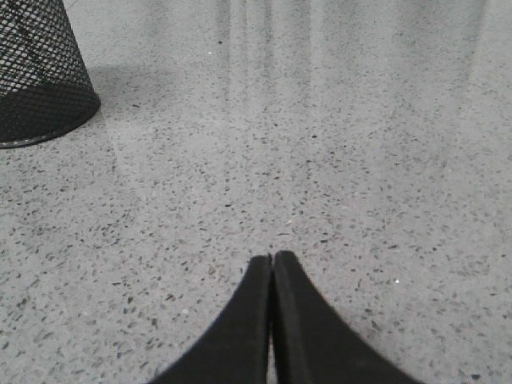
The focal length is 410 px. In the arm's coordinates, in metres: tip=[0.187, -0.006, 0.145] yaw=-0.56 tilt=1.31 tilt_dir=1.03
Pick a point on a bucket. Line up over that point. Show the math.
Bucket: at (38, 71)
Going straight down, the gripper lands at: (286, 358)
Error right in the image ≈ -0.137 m
Error up in the image ≈ 0.161 m
Image right, in the arm's axes = (cos(yaw), sin(yaw)) = (cos(-0.56), sin(-0.56)) = (0.847, -0.531)
Image up, in the arm's axes = (-sin(yaw), cos(yaw)) = (0.531, 0.847)
Move = error right × image right + error up × image up = -0.137 × (0.847, -0.531) + 0.161 × (0.531, 0.847) = (-0.031, 0.209) m
Target = tip + move = (0.187, -0.006) + (-0.031, 0.209) = (0.156, 0.203) m
Distance to move = √((-0.031)² + 0.209²) = 0.211 m
Lined up already (within 0.02 m)? 0.211 ≥ 0.02, so no
